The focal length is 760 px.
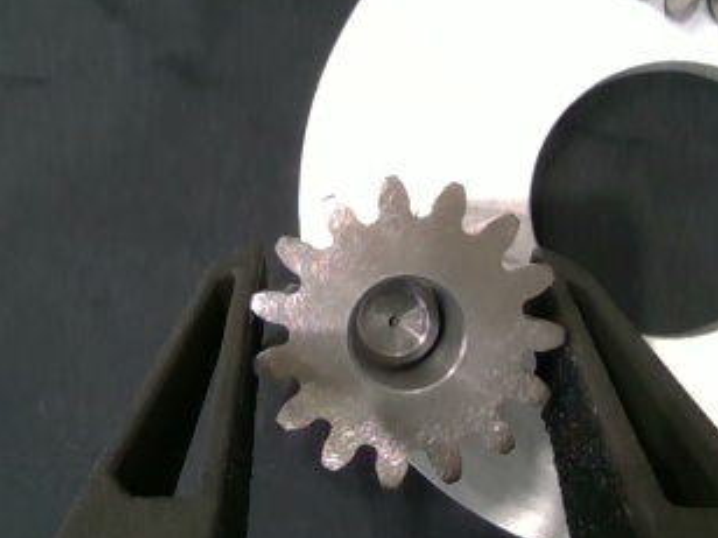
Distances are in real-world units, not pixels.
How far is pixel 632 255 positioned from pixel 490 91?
0.04 metres

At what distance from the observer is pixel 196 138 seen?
0.510 feet

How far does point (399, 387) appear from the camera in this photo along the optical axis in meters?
0.10

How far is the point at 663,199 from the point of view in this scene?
145mm

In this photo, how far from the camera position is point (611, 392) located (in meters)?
0.09

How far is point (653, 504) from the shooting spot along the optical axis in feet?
0.26

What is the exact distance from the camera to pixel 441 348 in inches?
4.26

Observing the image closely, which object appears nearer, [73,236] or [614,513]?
[614,513]

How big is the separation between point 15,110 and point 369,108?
0.08m

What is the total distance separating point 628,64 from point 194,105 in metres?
0.08

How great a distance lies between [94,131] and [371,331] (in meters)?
0.08

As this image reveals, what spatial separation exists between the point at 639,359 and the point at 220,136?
9.5cm

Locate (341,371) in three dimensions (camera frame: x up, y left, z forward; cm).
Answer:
(-1.4, 0.2, 10.2)

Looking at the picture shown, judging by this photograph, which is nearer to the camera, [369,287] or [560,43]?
[369,287]

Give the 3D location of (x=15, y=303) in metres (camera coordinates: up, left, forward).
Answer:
(-0.008, 0.074, 0.159)

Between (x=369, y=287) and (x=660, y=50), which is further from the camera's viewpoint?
(x=660, y=50)

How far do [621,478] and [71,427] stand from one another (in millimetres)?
119

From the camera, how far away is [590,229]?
0.15m

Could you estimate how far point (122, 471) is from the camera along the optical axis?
79 millimetres

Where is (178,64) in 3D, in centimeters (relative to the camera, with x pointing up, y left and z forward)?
(4.2, 3.7, 15.6)

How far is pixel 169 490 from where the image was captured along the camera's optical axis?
0.285 feet
